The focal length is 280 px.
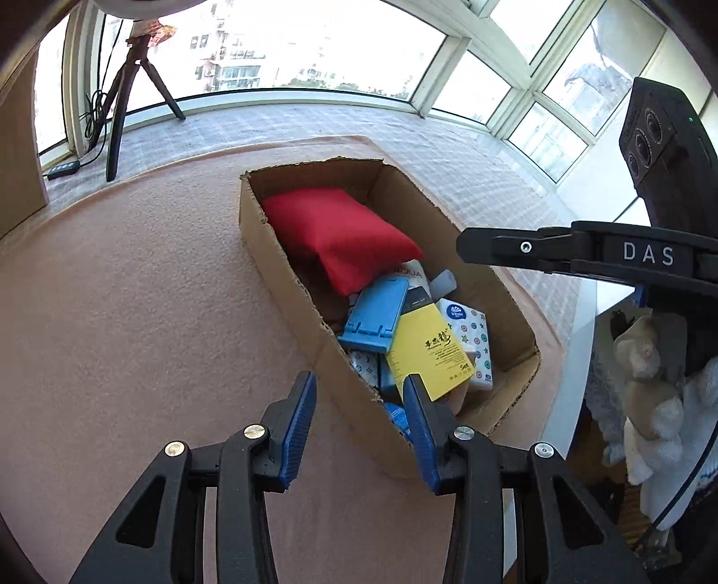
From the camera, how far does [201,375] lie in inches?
6.52

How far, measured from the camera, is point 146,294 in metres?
0.175

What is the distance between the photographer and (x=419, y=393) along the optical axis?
3.95 inches

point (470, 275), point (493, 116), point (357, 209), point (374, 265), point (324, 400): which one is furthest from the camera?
point (493, 116)

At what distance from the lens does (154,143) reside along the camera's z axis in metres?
0.269

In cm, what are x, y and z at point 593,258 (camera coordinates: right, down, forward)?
(7.9, -1.7, 6.8)

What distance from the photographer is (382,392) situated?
0.181m

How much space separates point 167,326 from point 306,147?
0.324 m

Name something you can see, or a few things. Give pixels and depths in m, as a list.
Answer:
- yellow booklet (426,351): 0.178 m
- open cardboard box (278,269): 0.177 m
- pink carpet (134,314): 0.163 m
- red cushion (337,234): 0.193 m
- blue phone stand (377,314): 0.197 m

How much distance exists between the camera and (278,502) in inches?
5.51

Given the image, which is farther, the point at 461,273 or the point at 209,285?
the point at 461,273

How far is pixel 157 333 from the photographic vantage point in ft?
0.543

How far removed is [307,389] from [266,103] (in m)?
0.570

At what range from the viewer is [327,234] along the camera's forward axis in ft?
0.625

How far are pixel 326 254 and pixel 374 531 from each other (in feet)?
0.652

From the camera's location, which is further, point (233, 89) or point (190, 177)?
point (233, 89)

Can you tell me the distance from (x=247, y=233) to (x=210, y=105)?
37.5 cm

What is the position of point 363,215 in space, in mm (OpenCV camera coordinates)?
(2, -77, 227)
